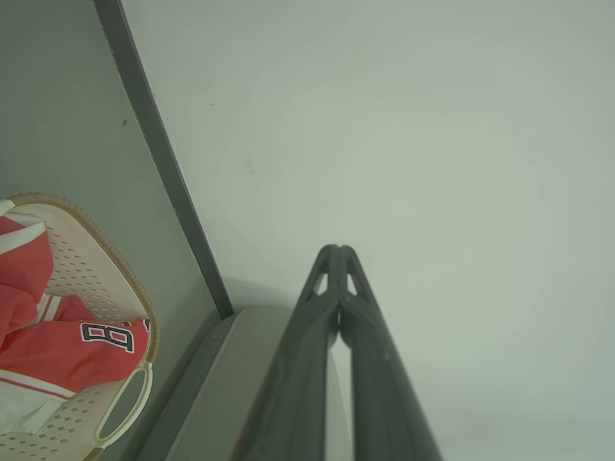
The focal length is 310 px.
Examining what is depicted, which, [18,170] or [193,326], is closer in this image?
[18,170]

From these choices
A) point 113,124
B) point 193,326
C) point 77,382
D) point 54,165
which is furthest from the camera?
point 193,326

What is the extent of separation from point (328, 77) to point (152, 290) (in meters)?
0.563

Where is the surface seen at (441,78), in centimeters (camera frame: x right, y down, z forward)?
(22.3, -25.2, 50.0)

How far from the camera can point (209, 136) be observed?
0.621m

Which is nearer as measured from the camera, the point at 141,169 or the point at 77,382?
the point at 77,382

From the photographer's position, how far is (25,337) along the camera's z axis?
0.347 m

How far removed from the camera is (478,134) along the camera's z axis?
1.708ft

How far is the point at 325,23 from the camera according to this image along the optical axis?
1.644 ft

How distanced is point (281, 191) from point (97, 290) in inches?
14.17

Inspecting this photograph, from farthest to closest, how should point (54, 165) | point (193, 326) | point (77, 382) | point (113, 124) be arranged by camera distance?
point (193, 326), point (113, 124), point (54, 165), point (77, 382)

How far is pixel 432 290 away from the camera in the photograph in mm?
687

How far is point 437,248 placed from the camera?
0.637m

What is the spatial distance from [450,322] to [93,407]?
0.700 metres

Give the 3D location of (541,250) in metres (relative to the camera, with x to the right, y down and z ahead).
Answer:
(0.477, 0.039, 0.584)

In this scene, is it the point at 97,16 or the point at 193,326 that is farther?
the point at 193,326

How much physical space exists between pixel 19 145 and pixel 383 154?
571 mm

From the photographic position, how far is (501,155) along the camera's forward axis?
20.70 inches

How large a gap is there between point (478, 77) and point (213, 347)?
2.629ft

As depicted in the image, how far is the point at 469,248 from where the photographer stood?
0.621 m

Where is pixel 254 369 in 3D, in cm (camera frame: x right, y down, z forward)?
(-11.3, 30.1, 66.4)

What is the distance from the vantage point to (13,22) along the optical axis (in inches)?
18.17

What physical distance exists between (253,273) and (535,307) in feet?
2.165
